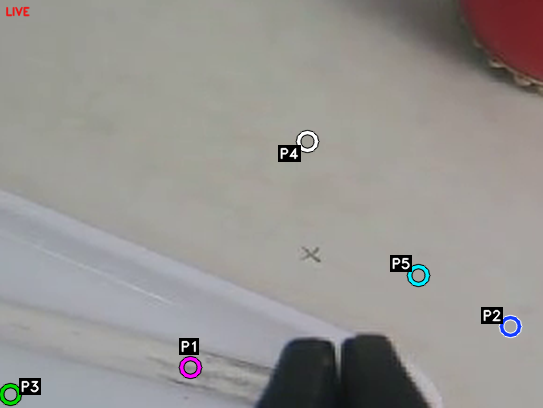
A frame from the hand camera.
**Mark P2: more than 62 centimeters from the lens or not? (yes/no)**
no

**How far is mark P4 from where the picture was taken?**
roughly 40.8 centimeters

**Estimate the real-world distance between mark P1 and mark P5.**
roughly 9.8 centimeters

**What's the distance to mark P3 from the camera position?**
roughly 35.0 centimeters

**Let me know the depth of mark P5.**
roughly 37.3 centimeters

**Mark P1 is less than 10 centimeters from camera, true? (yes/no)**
no

